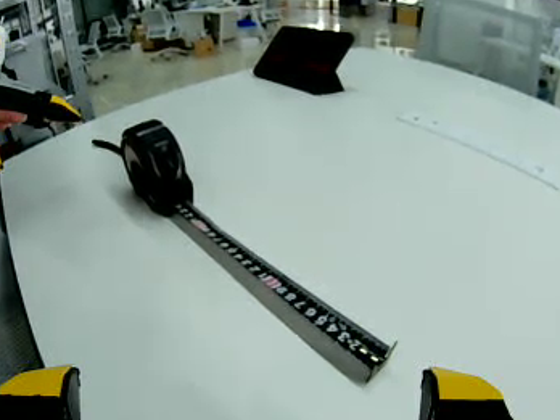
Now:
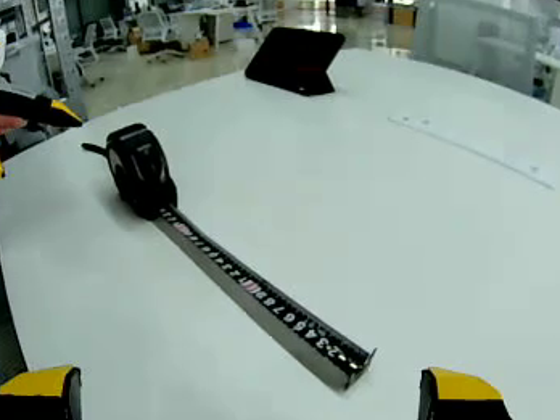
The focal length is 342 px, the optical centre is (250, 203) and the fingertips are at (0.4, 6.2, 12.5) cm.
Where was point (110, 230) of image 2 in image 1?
[122, 226]
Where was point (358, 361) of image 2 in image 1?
[379, 354]
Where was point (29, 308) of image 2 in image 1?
[43, 303]
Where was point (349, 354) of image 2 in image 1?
[370, 348]
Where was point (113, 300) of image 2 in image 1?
[129, 295]
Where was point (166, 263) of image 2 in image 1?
[180, 259]
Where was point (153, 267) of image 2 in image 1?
[166, 264]
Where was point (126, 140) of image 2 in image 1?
[142, 136]
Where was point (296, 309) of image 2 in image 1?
[317, 304]
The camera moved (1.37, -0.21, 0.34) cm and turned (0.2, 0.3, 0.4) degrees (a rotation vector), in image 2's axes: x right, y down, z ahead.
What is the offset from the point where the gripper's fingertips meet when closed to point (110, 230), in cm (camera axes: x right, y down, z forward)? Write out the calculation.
In image 1: (122, 226)
Lens distortion: too large to triangulate
Depth: about 33.7 cm
Right of the camera: about -14.7 cm
Down from the camera: about 2.9 cm
Offset = (right, down, depth) - fingertips = (-14.7, 2.9, 33.7) - (0.4, 6.2, 12.5) = (-15.1, -3.3, 21.2) cm
Would closing now pinch that exact spot? no
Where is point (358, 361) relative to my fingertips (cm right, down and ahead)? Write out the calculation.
In image 1: (379, 354)
Lens distortion: too large to triangulate
Depth: about 18.3 cm
Right of the camera: about 6.5 cm
Down from the camera: about 9.5 cm
Offset = (right, down, depth) - fingertips = (6.5, 9.5, 18.3) - (0.4, 6.2, 12.5) = (6.1, 3.3, 5.8) cm
Would closing now pinch that exact spot? no
